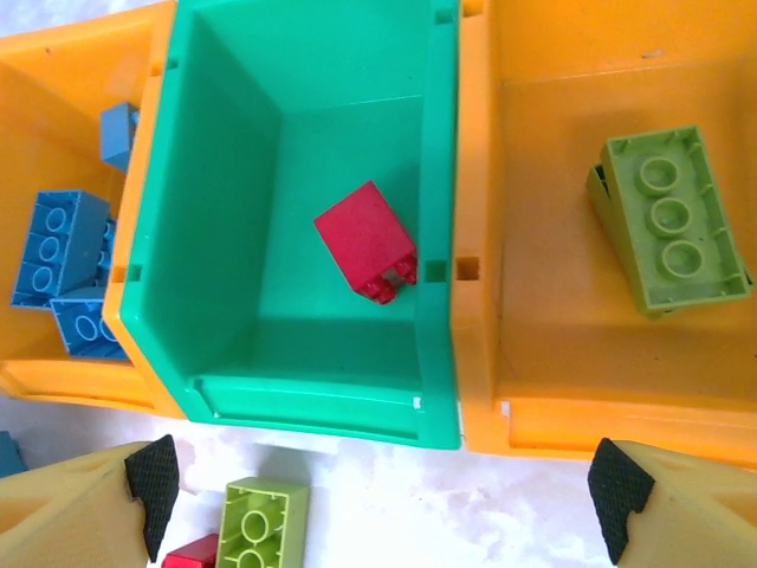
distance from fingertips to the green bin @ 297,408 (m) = 0.10
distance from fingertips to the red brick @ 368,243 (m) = 0.12
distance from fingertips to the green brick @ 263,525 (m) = 0.14
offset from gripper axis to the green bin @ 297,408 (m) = 0.03 to the left, 0.05 down
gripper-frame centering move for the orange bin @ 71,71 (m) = 0.16 to the left, 0.07 up
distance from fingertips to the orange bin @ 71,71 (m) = 0.26
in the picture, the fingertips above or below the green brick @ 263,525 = above
